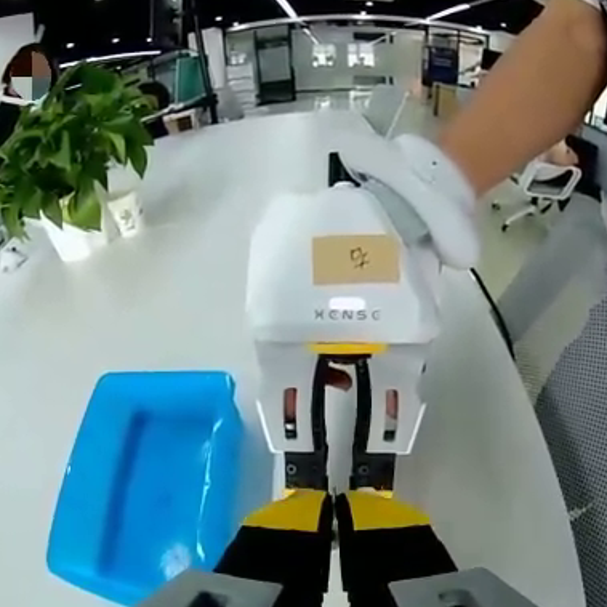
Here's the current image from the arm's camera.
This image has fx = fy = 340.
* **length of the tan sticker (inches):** 1.0
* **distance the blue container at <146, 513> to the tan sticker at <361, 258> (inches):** 9.3
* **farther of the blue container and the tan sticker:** blue container
